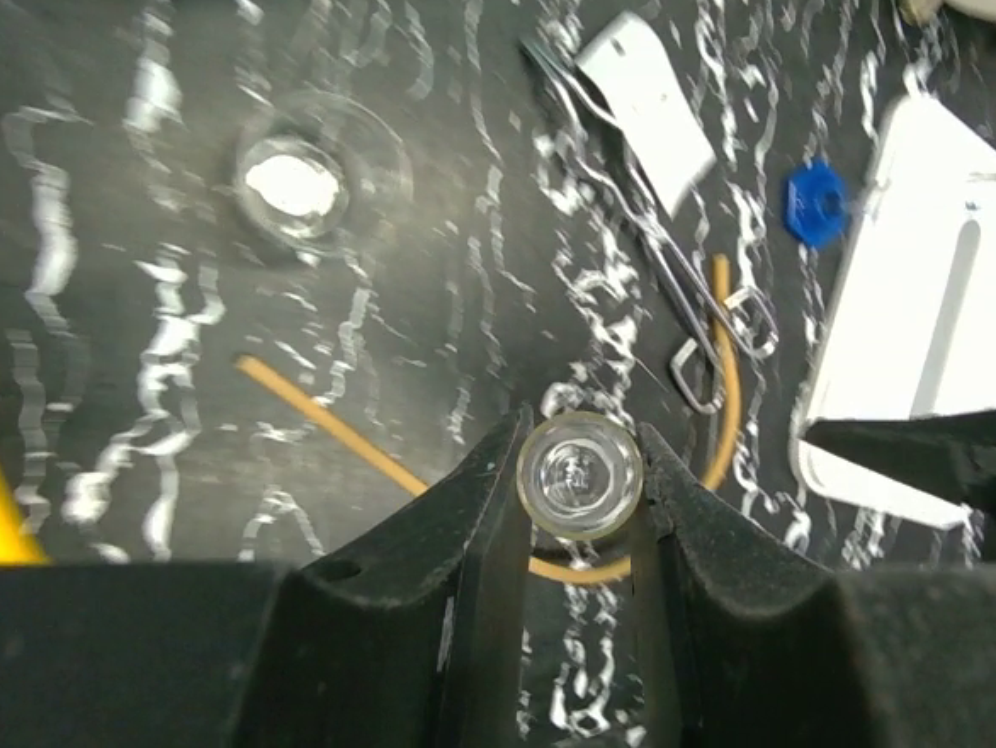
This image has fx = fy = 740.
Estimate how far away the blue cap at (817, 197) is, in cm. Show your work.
Actual size ≈ 5.7 cm
Edge pixels: (817, 158), (817, 247)
Size in the image = 247 − 158 = 89 px
Distance from the camera = focal length × actual size ÷ size in the image = 740 × 5.7 ÷ 89 = 47.4 cm
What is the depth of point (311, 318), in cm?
33.0
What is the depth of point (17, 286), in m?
0.273
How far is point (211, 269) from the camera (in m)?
0.306
